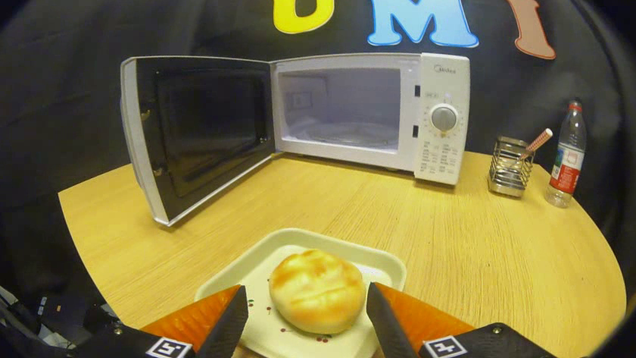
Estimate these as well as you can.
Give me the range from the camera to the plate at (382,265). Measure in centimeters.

22.0 centimeters.

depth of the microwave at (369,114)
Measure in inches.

21.8 inches.

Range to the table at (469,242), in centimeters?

25.1 centimeters.

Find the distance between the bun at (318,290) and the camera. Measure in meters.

0.147 meters.

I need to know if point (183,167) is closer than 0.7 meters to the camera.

Yep.

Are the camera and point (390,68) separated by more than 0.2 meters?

Yep.

